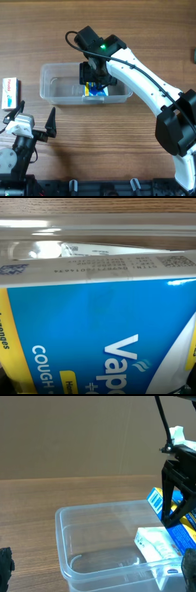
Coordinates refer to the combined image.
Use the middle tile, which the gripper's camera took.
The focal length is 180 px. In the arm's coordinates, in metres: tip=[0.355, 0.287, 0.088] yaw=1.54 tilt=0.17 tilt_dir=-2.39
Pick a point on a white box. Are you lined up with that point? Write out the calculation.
White box: pixel (97, 249)
Spot straight below the gripper: (119, 300)
Offset right in the image ≈ -0.022 m
Offset up in the image ≈ 0.052 m
Image right, in the arm's axes = (cos(yaw), sin(yaw)) = (cos(1.54), sin(1.54)) = (0.031, 1.000)
Image up, in the arm's axes = (-sin(yaw), cos(yaw)) = (-1.000, 0.031)
Move = offset right × image right + offset up × image up = -0.022 × (0.031, 1.000) + 0.052 × (-1.000, 0.031) = (-0.053, -0.020) m
New position = tip + move = (0.355, 0.287) + (-0.053, -0.020) = (0.302, 0.267) m
Length of the move = √((-0.053)² + (-0.020)²) = 0.057 m
Lined up (within 0.02 m)? 0.057 ≥ 0.02, so no
